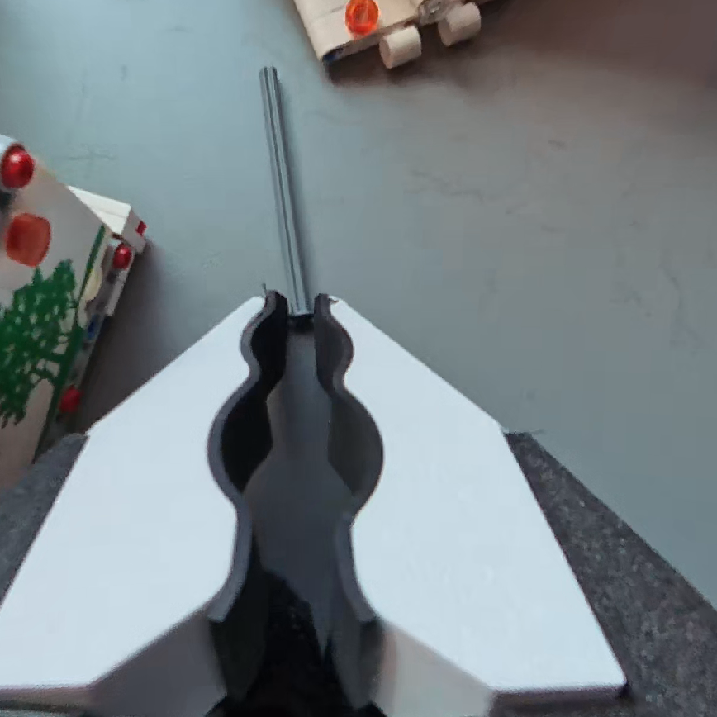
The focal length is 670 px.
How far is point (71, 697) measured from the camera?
0.060 metres

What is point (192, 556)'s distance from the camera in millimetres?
75

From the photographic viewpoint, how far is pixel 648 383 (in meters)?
0.157

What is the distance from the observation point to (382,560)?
7.7 centimetres

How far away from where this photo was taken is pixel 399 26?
16.4 centimetres

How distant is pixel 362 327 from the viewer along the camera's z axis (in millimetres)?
122

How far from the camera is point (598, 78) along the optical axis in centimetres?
17.4

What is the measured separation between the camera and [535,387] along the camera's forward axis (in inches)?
6.09

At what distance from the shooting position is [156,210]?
156 mm
